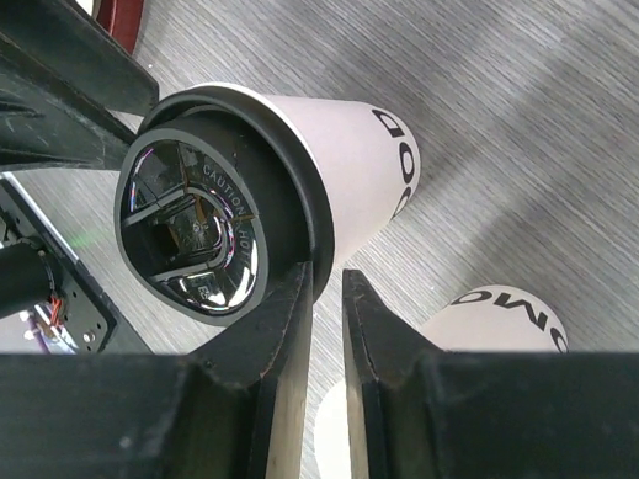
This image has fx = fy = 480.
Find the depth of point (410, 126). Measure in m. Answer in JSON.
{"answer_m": 0.239}
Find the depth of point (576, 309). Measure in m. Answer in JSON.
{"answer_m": 0.221}
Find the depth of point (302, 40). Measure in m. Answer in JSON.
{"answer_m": 0.259}
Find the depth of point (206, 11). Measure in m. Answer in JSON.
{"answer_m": 0.290}
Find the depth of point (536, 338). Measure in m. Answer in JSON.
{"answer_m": 0.194}
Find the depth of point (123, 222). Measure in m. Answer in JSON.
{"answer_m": 0.174}
